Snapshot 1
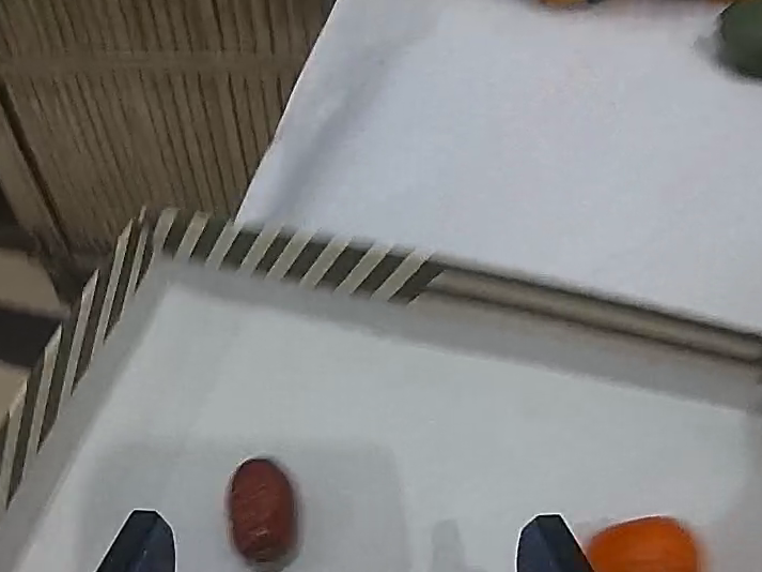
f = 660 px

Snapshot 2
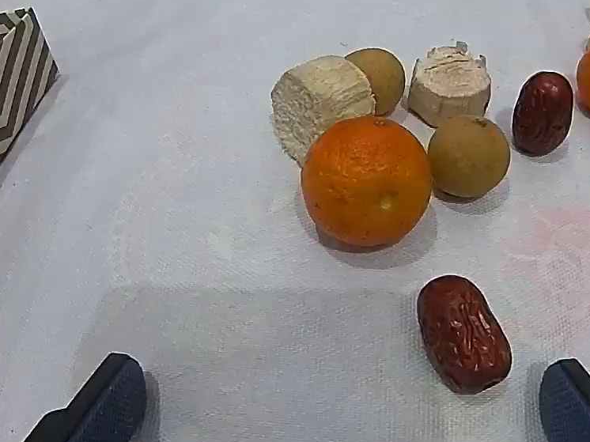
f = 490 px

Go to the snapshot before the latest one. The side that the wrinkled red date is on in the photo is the left.
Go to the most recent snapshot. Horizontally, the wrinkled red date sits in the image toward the right.
